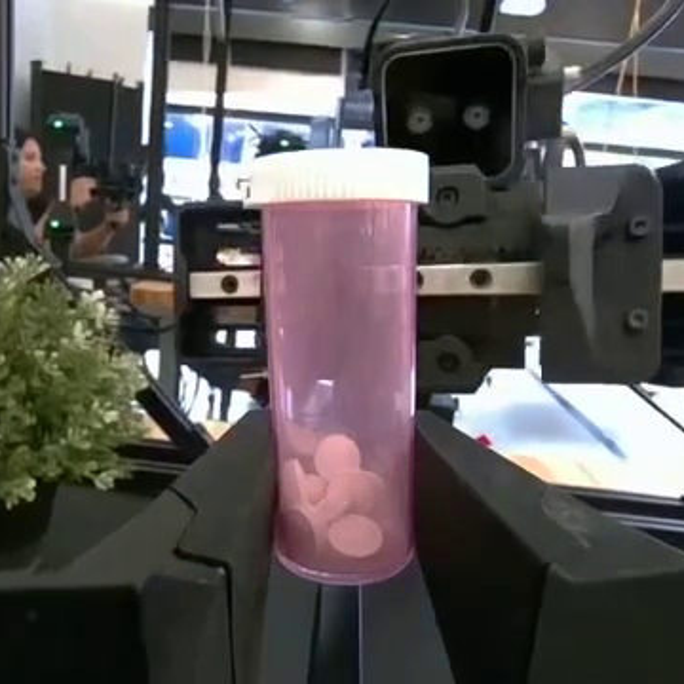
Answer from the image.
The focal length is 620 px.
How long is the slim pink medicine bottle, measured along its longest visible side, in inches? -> 2.4in
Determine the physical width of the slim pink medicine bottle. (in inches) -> 0.8in
